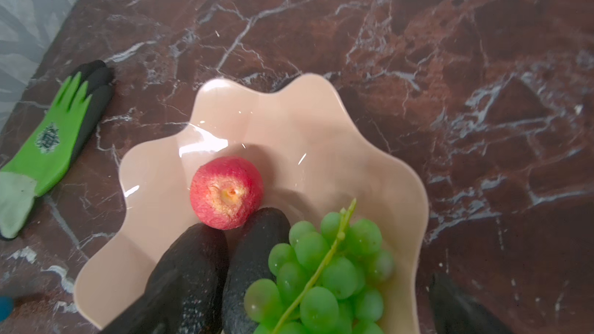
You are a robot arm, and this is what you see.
Is the gripper more to the left than the red fruit is?
(1) No
(2) Yes
Answer: 1
Should the TCP slide left or right to align with the pebbly black avocado at x=266, y=228?
(1) right
(2) left
Answer: 2
After a 400 mm push forward along its pointing axis, is the end effector still shy of the green glove?
(1) Yes
(2) No
Answer: 2
How far must the arm move sideways so the gripper is aligned with the fruit bowl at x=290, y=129? No need to be exact.
Answer: left 8 mm
For alignment with the green glove, what lateral step should the arm take?
(1) left 367 mm
(2) right 367 mm
Answer: 1
